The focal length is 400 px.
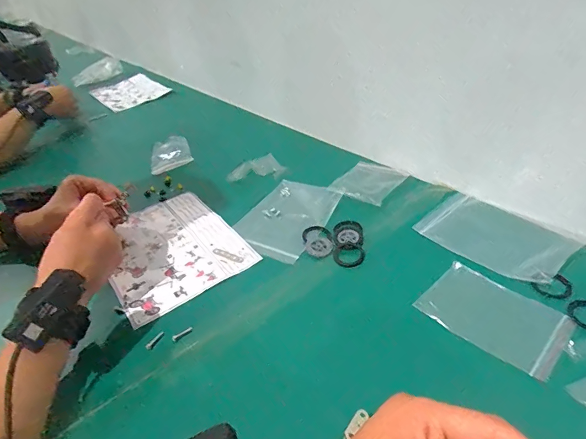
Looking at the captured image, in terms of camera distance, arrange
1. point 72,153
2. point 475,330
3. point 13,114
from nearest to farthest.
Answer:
point 475,330 < point 13,114 < point 72,153

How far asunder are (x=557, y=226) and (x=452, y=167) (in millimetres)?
163

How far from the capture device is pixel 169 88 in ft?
3.621

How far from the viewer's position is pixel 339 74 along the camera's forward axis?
0.977 m

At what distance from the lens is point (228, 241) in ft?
1.751

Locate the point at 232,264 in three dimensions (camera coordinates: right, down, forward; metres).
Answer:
(-0.077, 0.057, 0.506)

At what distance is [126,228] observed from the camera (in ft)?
1.939

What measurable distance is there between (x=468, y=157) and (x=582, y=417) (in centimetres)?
36.5

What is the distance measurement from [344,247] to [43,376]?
34.1 cm

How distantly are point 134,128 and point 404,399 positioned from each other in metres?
1.039

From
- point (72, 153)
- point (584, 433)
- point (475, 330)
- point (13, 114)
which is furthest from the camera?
point (72, 153)

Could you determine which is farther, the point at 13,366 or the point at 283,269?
the point at 283,269

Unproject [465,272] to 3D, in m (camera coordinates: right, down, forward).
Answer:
(0.192, 0.059, 0.444)

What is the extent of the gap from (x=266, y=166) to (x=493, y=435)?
57.5 centimetres

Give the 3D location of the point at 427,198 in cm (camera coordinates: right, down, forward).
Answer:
(19.2, -3.0, 56.9)

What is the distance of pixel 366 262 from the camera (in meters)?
0.491

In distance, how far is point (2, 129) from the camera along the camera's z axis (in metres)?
0.820

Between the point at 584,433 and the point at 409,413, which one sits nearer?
the point at 409,413

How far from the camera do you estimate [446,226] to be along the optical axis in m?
0.516

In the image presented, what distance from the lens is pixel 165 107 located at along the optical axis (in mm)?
1062

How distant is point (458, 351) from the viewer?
38.2 cm

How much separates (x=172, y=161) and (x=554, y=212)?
61.0 centimetres

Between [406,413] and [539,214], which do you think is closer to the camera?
[406,413]
